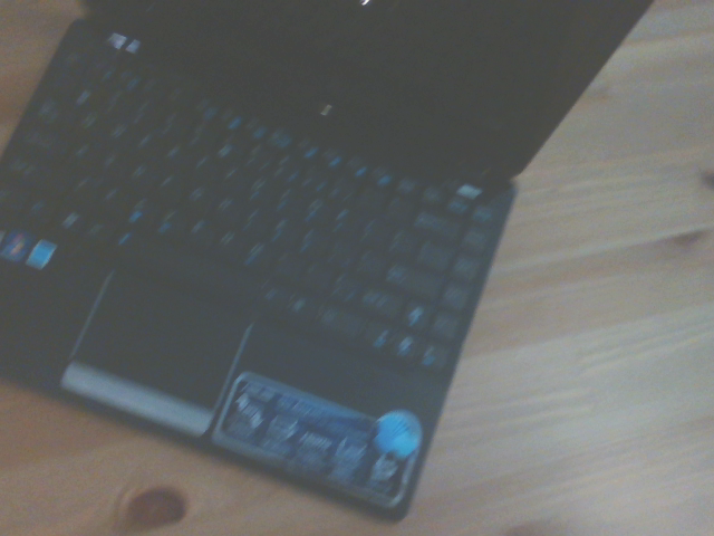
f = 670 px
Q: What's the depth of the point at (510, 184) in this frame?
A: 429 millimetres
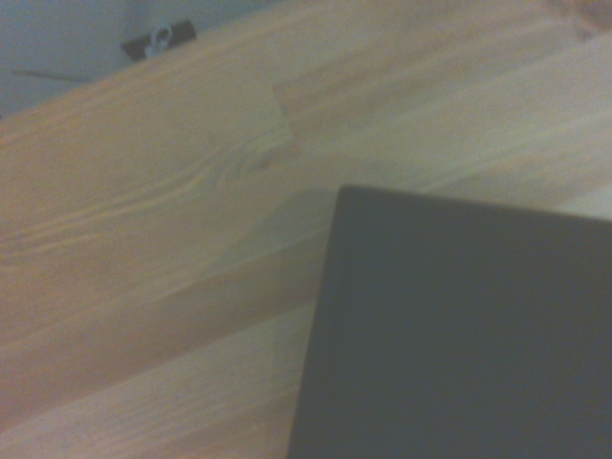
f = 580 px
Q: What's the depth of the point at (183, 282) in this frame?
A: 317 millimetres
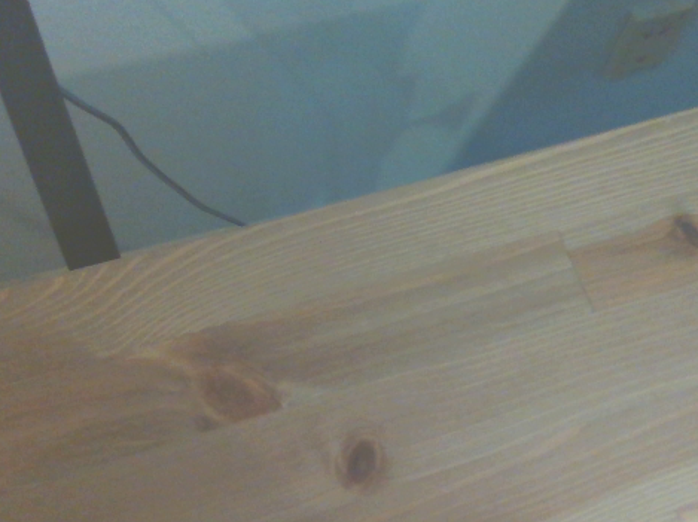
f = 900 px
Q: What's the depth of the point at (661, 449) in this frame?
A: 383 millimetres
